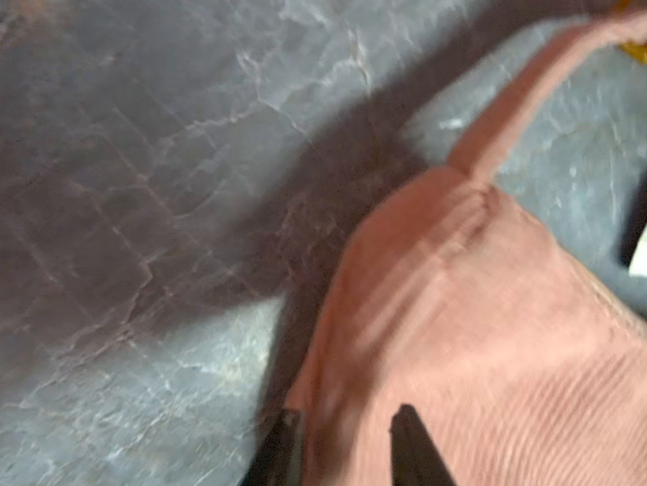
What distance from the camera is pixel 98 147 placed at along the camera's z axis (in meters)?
0.110

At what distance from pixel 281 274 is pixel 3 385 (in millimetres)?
85

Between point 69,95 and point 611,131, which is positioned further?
point 611,131

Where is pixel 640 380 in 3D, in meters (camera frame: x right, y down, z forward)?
(0.111, 0.044, 0.133)

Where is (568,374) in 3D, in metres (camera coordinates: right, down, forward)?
(0.080, 0.040, 0.126)

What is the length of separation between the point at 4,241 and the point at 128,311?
0.120 ft

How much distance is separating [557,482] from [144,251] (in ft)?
0.515

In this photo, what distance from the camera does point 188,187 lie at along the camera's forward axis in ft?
0.383

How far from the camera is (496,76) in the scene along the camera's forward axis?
0.406 ft

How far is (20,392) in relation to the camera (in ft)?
0.410

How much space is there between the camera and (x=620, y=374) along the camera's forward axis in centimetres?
13.0

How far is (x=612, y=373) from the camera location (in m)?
0.129

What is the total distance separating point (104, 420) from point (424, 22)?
15.5 centimetres

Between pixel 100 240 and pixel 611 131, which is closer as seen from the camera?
pixel 100 240

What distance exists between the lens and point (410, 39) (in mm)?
116

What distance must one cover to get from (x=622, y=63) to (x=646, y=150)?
34mm

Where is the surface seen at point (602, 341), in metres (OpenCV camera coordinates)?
(0.091, 0.030, 0.123)

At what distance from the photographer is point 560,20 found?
0.402 ft

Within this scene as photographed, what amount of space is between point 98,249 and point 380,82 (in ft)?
0.317

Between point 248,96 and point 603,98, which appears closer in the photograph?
point 248,96

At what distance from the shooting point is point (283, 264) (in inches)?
5.07
